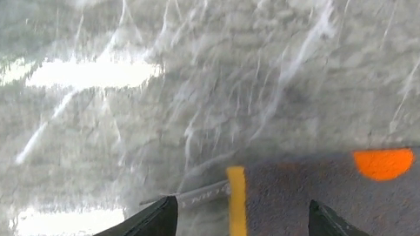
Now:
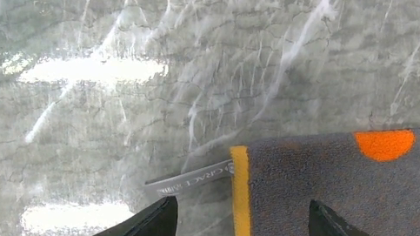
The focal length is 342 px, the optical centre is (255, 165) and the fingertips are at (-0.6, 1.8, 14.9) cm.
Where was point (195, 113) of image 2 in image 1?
[191, 132]
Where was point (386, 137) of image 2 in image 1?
[385, 156]
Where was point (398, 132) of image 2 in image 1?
[397, 151]
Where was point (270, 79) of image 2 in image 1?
[268, 98]
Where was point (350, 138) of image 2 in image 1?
[349, 157]
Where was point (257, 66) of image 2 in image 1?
[255, 85]
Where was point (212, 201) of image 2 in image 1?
[209, 222]
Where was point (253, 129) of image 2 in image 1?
[250, 149]
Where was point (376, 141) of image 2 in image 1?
[374, 160]
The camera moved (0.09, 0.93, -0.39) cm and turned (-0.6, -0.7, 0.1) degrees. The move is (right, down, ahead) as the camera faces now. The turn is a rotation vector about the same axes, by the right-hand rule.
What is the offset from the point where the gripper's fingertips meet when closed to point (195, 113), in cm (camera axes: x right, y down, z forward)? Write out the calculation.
Same point in image 1: (191, 132)
Lens distortion: small
With the camera's turn undone = (191, 132) rotated by (0.6, 0.7, -0.1) degrees = (195, 129)
Disparity in y = 129 − 113 = 16 px
Pixels from centre = 129 − 165 = -36 px
Depth = (focal length × move down − pixels from centre × move ahead) / disparity = (342 × 0.93 − (-36) × (-0.39)) / 16 = (318.06 − 14.04) / 16 = 304.02 / 16 = 19.0 cm
Right of the camera = (x − centre x) × depth / focal length = (195 − 255) × 19.0 / 342 = -3.3 cm
Down from the camera = (y − centre y) × depth / focal length = (113 − 165) × 19.0 / 342 = -2.9 cm
Offset = (right, down, depth) − fingertips = (-3.3, -2.9, 19.0) − (-0.6, 1.8, 14.9) = (-2.7, -4.7, 4.1) cm
Is that point where the fingertips would close? no
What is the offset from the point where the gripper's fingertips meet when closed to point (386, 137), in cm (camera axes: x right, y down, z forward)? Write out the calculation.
Same point in image 1: (385, 156)
Lens distortion: small
With the camera's turn undone = (385, 156) rotated by (0.6, 0.7, -0.1) degrees = (390, 152)
Disparity in y = 152 − 137 = 15 px
Pixels from centre = 152 − 165 = -13 px
Depth = (focal length × move down − pixels from centre × move ahead) / disparity = (342 × 0.93 − (-13) × (-0.39)) / 15 = (318.06 − 5.07) / 15 = 312.99 / 15 = 20.9 cm
Right of the camera = (x − centre x) × depth / focal length = (386 − 255) × 20.9 / 342 = 8.0 cm
Down from the camera = (y − centre y) × depth / focal length = (137 − 165) × 20.9 / 342 = -1.7 cm
Offset = (right, down, depth) − fingertips = (8.0, -1.7, 20.9) − (-0.6, 1.8, 14.9) = (8.6, -3.5, 6.0) cm
Is that point where the fingertips would close? no
